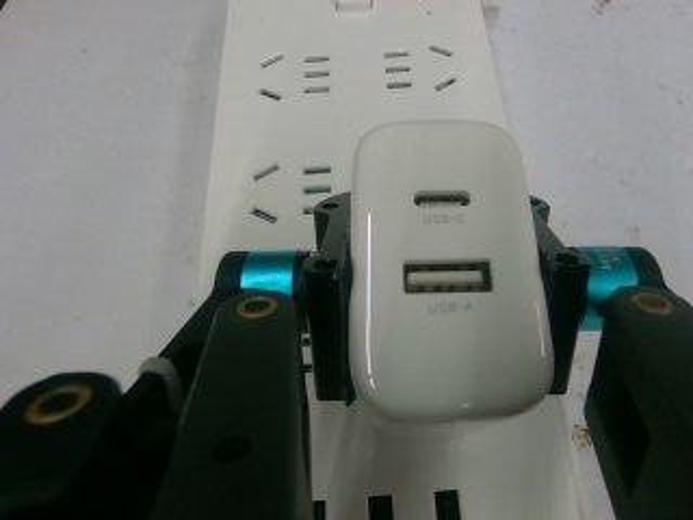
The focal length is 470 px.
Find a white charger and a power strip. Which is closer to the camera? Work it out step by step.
White charger: at (449, 321), depth: about 7.9 cm
Power strip: at (341, 68), depth: about 14.7 cm
Compare the depths: 7.9 < 14.7
Closer to the camera: white charger
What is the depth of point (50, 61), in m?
0.19
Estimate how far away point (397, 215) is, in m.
0.09
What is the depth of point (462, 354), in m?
0.08
